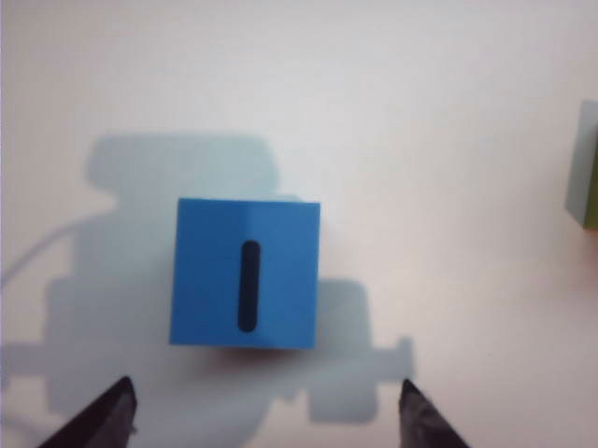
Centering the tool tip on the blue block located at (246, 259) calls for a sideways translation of 12 mm to the left.
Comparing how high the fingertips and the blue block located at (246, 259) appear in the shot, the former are lower.
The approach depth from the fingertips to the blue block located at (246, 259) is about 56 mm.
